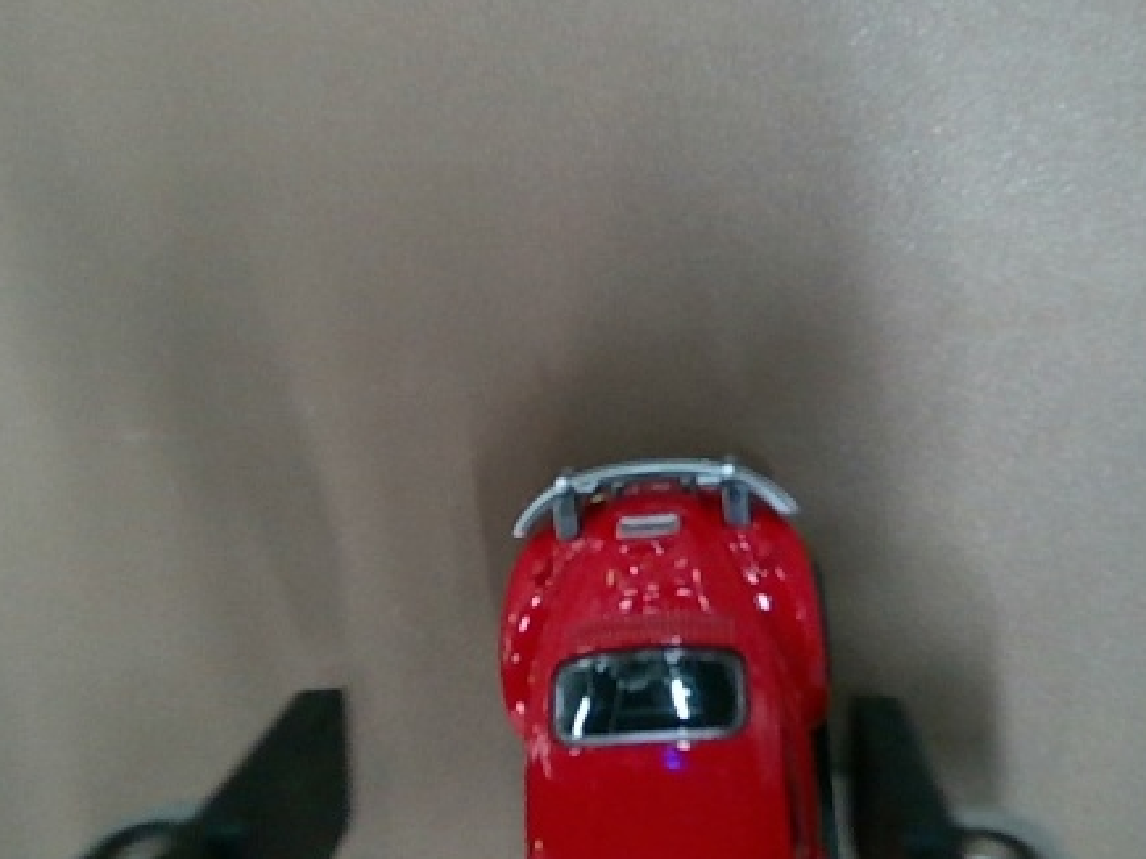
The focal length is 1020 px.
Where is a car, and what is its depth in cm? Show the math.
Pixel: (659, 623)
Edges: (519, 737), (824, 720)
Apparent size = sqrt((824 - 519)^2 + (737 - 720)^2) = 305 px
Physical size ≈ 4.0 cm
Distance from the camera = focal length * physical size / apparent size = 1020 * 4.0 / 305 = 13.4 cm
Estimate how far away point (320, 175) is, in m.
0.152
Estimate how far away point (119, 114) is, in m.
0.153
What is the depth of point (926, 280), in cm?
14.6
